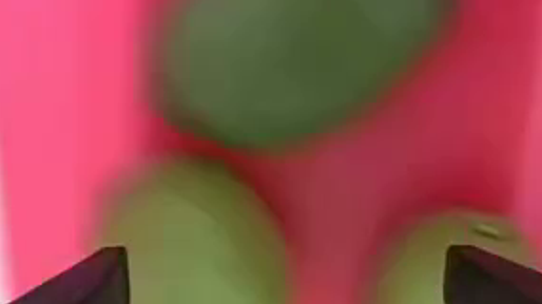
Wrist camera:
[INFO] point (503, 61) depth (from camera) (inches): 6.3
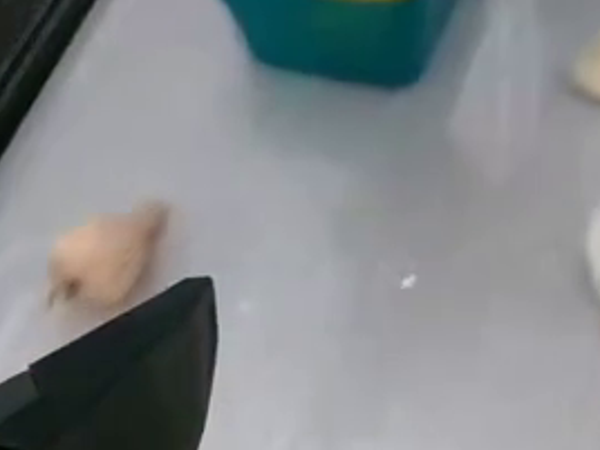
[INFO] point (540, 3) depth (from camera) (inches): 17.2
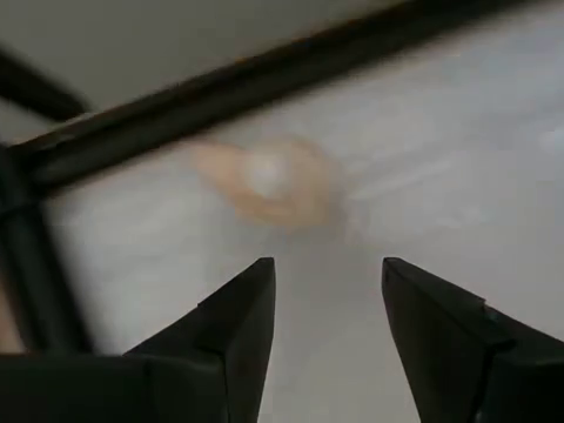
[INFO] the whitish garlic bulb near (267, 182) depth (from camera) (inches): 7.2
